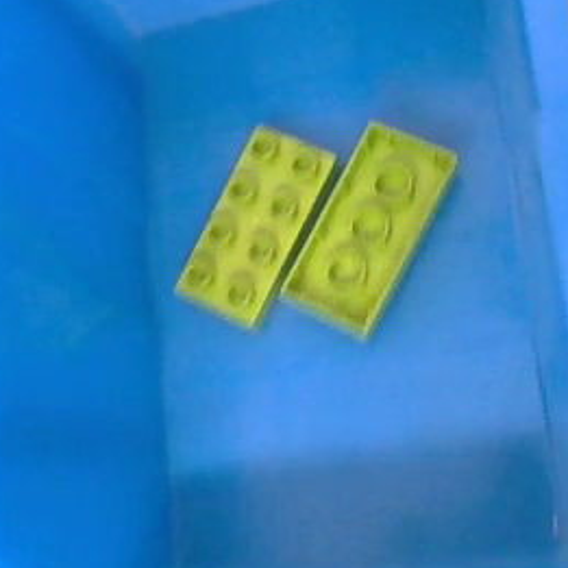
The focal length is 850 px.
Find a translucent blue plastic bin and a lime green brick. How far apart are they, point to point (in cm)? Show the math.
Translucent blue plastic bin: at (157, 488), depth ~ 28.8 cm
Lime green brick: at (390, 190), depth ~ 27.5 cm
Difference across the image ~ 12.5 cm
Depth difference = 28.8 - 27.5 = 1.3 cm
Distance = sqrt(difference across the image**2 + depth difference**2) = sqrt(12.5**2 + 1.3**2) = 12.6 cm
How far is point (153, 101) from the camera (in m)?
0.318
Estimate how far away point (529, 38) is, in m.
0.170
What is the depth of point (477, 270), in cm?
27.2
